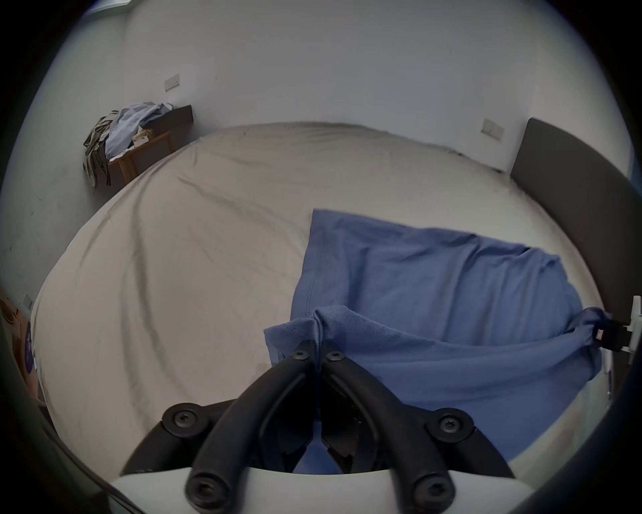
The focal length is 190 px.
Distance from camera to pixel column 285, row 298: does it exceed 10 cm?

yes

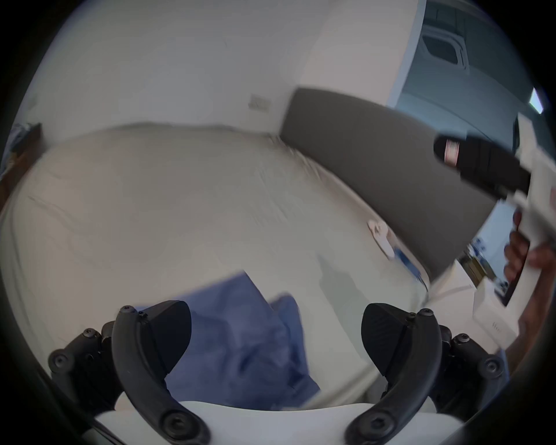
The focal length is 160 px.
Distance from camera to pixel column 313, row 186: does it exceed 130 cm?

no

